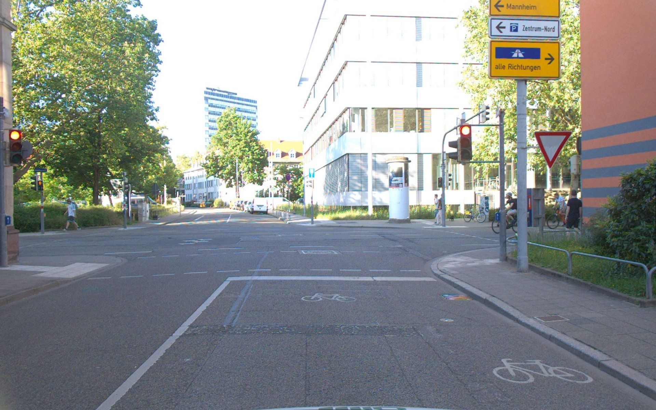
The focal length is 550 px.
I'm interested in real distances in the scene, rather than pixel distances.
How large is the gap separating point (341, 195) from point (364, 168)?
4.57 metres

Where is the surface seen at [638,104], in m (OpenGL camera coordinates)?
(8.17, 2.47, -14.76)

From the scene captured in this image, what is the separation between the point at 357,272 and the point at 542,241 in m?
4.72

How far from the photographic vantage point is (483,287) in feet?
32.5

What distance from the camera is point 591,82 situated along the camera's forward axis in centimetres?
1686

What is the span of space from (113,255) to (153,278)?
20.3ft

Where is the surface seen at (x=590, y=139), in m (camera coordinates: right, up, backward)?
(7.89, 1.82, -16.89)

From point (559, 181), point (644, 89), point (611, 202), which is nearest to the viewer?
point (611, 202)

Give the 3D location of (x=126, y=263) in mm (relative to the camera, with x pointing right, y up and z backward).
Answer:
(-5728, -1640, -15246)

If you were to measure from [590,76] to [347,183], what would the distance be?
31.5 metres

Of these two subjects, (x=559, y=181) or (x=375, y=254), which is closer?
(x=375, y=254)

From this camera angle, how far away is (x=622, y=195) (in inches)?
372

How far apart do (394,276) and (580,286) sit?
370 cm

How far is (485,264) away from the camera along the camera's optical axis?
1301 centimetres

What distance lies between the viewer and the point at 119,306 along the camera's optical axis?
8.68m

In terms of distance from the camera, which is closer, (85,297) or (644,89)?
(85,297)

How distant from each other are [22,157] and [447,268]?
10.7 metres

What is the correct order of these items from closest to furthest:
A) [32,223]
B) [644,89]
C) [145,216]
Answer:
[644,89], [32,223], [145,216]

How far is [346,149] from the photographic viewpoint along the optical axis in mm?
46784

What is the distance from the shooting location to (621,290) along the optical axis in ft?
27.4

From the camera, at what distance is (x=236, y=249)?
17.6 meters

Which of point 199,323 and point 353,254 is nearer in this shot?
point 199,323

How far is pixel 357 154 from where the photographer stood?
4722cm
